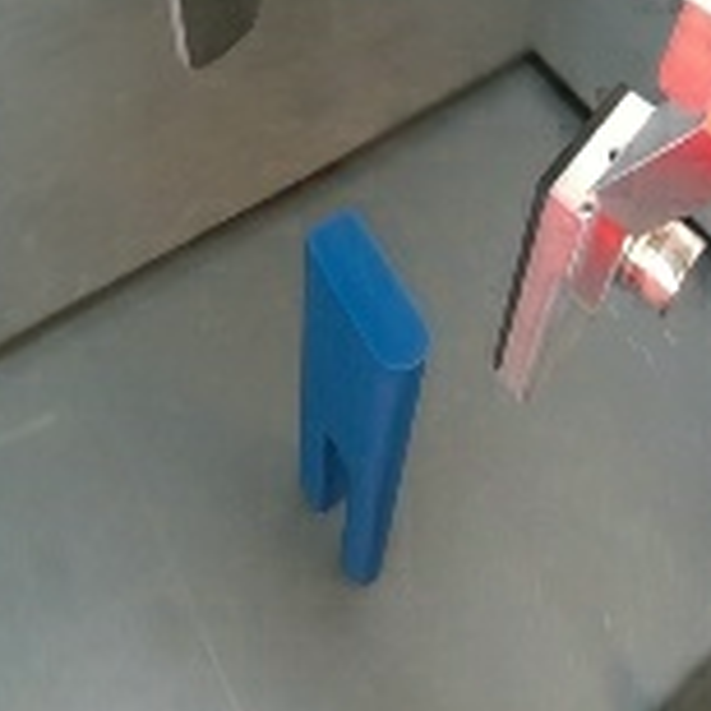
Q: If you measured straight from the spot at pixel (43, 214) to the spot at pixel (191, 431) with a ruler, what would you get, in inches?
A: 3.3
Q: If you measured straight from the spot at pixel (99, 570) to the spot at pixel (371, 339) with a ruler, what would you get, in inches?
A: 5.1
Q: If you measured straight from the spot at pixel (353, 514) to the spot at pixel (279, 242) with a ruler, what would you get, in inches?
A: 4.7
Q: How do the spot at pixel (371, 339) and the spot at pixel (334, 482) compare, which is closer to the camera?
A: spot at pixel (371, 339)
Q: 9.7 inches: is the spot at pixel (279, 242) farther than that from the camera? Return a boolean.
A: True
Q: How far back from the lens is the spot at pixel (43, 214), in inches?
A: 10.6
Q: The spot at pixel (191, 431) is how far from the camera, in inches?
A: 10.5
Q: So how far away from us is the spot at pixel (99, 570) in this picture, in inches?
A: 9.5
